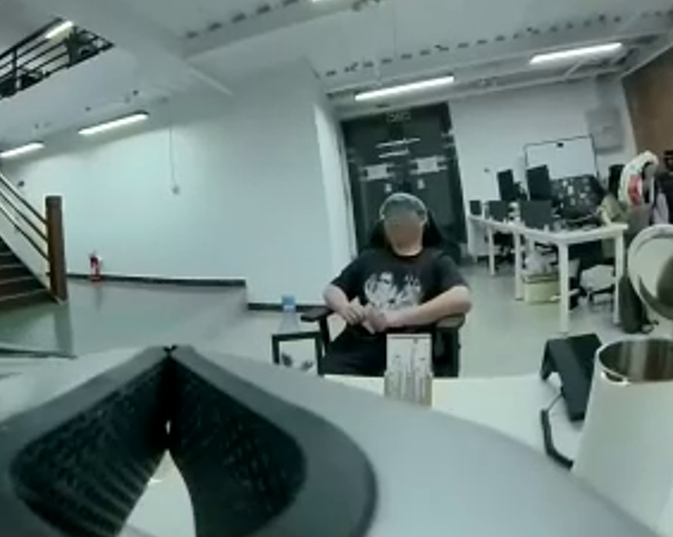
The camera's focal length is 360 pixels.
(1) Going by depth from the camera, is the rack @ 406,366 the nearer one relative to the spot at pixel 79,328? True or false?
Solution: True
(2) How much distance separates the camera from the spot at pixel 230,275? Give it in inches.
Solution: 170 in
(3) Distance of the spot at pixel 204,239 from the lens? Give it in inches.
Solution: 169 in
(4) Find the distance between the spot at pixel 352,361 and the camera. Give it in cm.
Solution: 152 cm
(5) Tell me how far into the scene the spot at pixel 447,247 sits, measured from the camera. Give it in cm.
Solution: 180 cm
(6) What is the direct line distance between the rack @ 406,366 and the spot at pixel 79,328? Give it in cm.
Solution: 300 cm
